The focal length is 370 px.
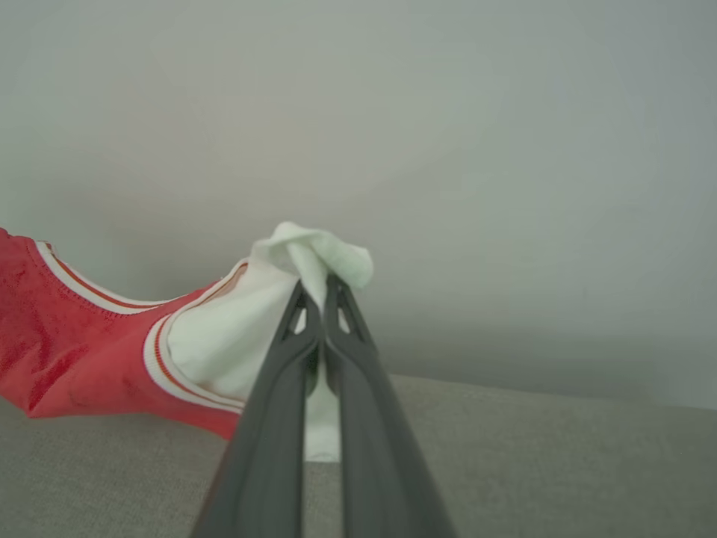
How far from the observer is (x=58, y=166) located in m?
0.32

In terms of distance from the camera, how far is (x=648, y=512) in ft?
0.73

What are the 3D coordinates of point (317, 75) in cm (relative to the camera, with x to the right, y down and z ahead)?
(-2.9, -13.7, 25.2)

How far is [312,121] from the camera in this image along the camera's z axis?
276mm

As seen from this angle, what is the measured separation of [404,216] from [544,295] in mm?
175

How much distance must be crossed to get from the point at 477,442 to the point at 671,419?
14.5cm

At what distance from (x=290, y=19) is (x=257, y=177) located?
0.13 meters

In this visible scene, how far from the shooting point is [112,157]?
0.31 meters

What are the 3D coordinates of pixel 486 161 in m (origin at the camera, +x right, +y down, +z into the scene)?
(0.098, -0.084, 0.291)

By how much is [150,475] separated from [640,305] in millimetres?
461

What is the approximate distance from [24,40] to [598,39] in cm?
40.4

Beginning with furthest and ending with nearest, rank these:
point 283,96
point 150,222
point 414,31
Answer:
point 150,222, point 283,96, point 414,31

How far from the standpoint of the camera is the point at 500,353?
1.493ft

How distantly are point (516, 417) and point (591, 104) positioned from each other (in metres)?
0.22

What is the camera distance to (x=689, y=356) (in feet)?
1.44

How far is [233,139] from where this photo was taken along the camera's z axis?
28.9 centimetres

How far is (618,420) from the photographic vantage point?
0.888ft

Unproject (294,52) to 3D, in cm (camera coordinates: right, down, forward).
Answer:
(-4.4, -14.9, 24.2)

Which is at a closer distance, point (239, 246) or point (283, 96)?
point (283, 96)

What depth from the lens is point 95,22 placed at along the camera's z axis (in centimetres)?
23.0

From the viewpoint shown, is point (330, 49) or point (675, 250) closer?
point (330, 49)

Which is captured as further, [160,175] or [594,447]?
[160,175]

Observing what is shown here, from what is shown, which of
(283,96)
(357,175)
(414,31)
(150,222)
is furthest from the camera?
(150,222)
